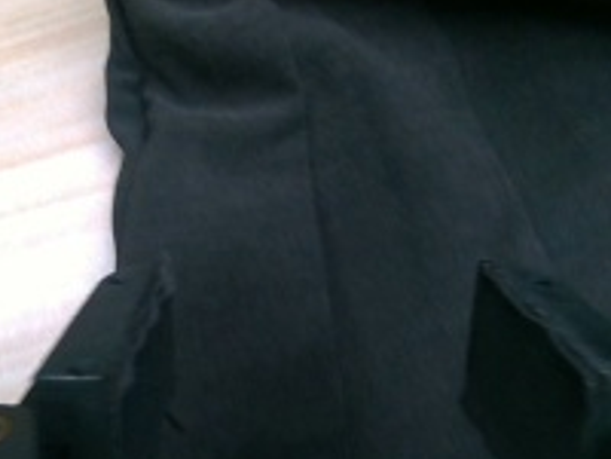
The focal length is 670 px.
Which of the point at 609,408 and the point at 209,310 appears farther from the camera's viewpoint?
the point at 209,310

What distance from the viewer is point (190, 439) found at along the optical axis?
0.456 feet

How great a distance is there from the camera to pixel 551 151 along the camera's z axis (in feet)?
0.612

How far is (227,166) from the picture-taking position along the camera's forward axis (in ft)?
0.575

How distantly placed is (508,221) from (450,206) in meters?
0.016

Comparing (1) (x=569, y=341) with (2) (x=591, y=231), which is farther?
(2) (x=591, y=231)

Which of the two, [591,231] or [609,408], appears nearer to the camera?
[609,408]

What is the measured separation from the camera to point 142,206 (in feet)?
0.551

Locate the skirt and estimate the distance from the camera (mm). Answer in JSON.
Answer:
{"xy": [355, 145], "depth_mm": 179}

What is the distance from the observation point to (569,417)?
0.076 m

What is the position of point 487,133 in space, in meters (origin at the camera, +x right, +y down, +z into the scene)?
(0.049, -0.026, 0.186)

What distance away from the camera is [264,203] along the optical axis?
0.171 m

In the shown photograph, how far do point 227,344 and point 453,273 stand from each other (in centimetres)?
5.8

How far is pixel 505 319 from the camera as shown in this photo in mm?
92

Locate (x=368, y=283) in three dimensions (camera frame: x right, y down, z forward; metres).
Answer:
(0.015, 0.013, 0.164)

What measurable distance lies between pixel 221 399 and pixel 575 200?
0.350 ft

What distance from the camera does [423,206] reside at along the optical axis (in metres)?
0.173

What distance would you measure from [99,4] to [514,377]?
167mm
